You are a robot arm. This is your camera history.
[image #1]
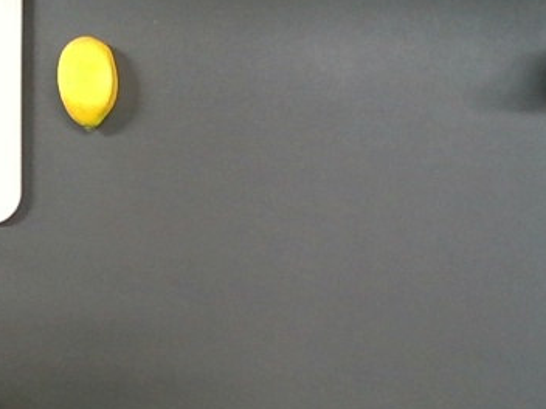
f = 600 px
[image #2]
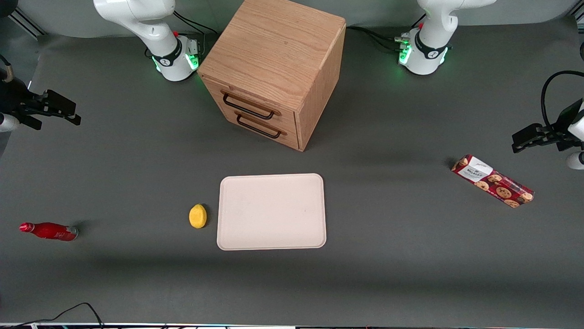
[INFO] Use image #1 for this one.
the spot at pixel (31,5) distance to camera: 59.9 cm.
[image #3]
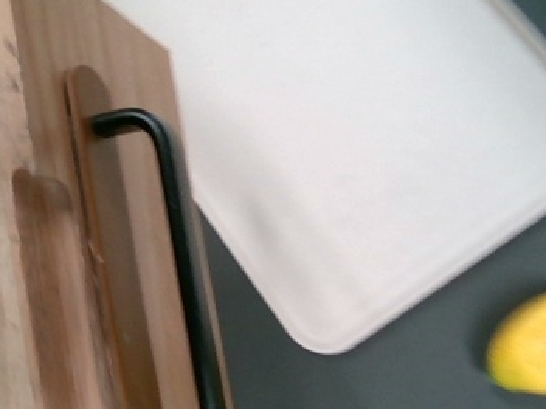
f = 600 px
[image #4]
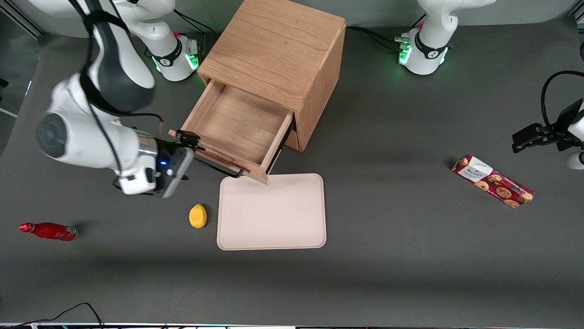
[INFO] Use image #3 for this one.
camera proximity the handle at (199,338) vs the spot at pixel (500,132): The handle at (199,338).
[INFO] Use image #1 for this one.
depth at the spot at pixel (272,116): 62.1 cm.
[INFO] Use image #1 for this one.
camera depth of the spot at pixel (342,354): 64.6 cm.
